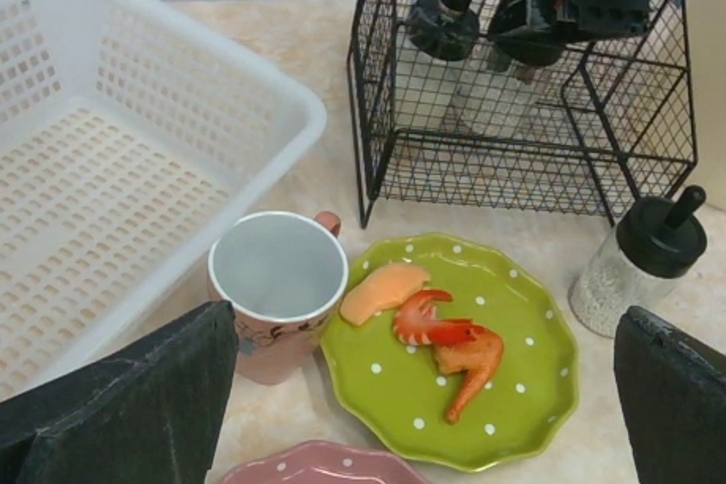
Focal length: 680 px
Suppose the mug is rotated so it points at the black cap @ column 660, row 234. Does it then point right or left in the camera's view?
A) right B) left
A
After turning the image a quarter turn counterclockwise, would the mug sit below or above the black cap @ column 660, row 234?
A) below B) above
A
